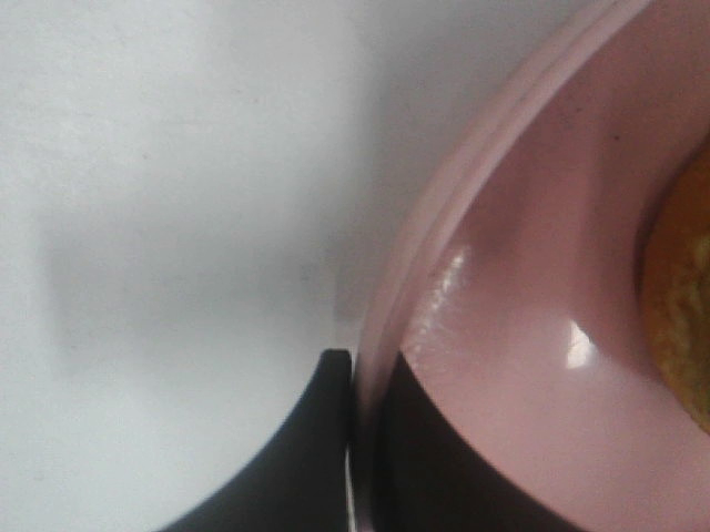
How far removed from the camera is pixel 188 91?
0.110 metres

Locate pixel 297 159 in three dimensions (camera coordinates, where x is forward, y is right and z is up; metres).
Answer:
(0.117, -0.012, 0.018)

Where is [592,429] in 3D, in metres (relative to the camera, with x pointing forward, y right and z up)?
(0.143, 0.061, -0.047)

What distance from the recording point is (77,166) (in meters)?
0.112

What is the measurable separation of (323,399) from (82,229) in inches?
2.48

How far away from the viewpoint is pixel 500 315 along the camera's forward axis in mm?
126

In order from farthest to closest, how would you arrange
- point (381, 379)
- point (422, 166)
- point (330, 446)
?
1. point (422, 166)
2. point (381, 379)
3. point (330, 446)

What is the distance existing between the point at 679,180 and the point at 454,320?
0.196 ft

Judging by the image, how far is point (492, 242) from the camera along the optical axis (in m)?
0.119

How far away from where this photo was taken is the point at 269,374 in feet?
0.428

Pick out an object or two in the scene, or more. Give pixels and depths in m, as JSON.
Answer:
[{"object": "plate", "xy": [521, 310], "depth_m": 0.127}]

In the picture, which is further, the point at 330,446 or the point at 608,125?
the point at 608,125

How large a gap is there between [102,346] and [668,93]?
0.436 ft

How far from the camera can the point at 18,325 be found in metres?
0.118

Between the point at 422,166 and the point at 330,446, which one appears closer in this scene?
the point at 330,446

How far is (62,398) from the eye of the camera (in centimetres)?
12.4

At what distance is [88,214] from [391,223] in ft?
0.210

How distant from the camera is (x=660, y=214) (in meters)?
0.127
